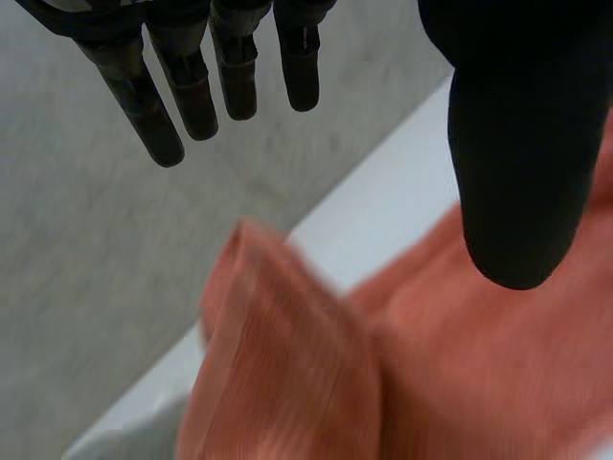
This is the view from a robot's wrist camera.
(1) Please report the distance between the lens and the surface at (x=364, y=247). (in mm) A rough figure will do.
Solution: 465
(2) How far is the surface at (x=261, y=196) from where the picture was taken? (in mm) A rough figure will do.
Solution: 691
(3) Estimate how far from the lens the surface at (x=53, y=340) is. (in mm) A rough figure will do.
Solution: 553
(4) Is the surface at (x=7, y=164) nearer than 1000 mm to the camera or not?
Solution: Yes
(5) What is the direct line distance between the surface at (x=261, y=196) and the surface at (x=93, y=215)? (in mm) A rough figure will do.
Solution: 274
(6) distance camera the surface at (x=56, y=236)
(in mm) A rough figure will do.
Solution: 550
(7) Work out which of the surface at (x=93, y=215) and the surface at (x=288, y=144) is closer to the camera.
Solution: surface at (x=93, y=215)
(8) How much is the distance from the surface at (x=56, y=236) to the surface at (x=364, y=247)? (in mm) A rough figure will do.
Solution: 448
